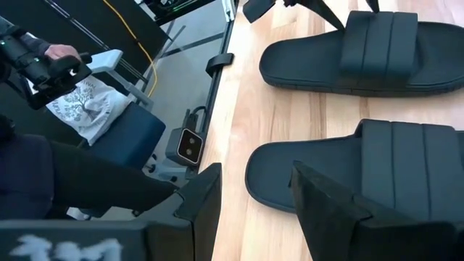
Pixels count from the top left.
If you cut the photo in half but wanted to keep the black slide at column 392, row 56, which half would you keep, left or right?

right

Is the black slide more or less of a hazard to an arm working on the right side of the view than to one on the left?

more

